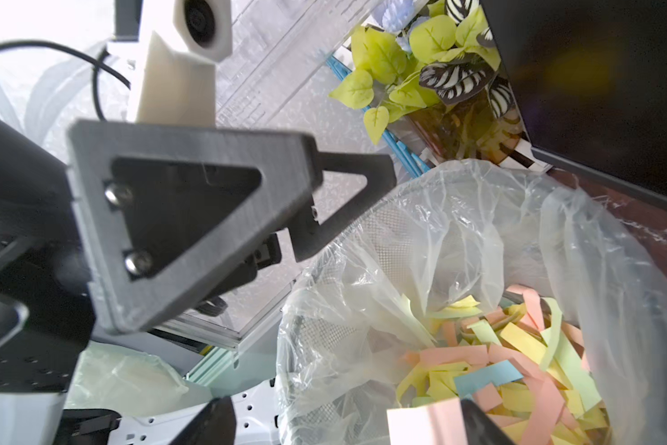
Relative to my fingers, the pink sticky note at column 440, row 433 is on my right.
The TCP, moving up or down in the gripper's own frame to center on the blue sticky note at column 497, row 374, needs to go 18 cm down.
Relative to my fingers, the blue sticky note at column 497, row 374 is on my right.
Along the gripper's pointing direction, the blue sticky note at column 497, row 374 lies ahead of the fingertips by 17 cm.
